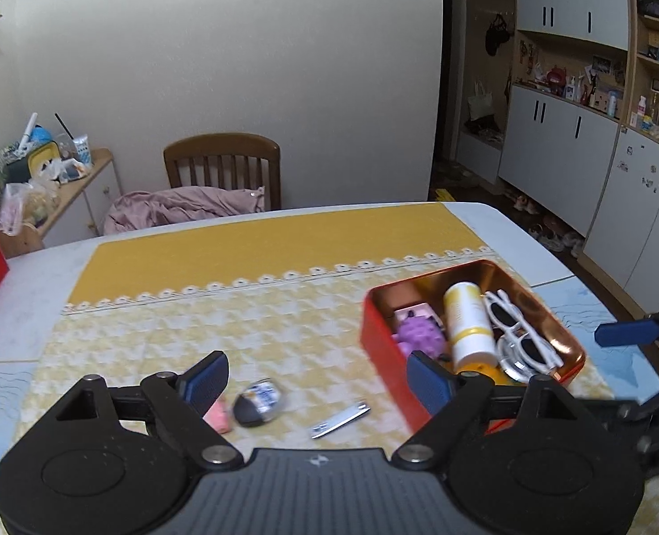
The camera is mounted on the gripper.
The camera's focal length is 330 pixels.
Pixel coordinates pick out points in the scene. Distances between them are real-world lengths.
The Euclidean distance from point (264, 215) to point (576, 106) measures 214 centimetres.
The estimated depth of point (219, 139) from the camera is 102 centimetres.
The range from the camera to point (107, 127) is 93 centimetres.
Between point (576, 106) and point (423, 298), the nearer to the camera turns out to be point (423, 298).
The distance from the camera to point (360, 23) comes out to 96 centimetres.
